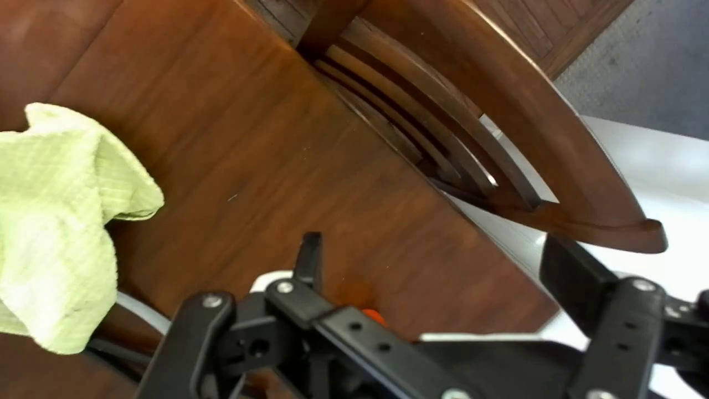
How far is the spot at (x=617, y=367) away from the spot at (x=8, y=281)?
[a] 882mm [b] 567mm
b
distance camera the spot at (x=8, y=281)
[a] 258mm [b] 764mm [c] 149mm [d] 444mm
d
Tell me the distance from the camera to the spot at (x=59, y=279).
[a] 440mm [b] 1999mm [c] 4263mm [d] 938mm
a
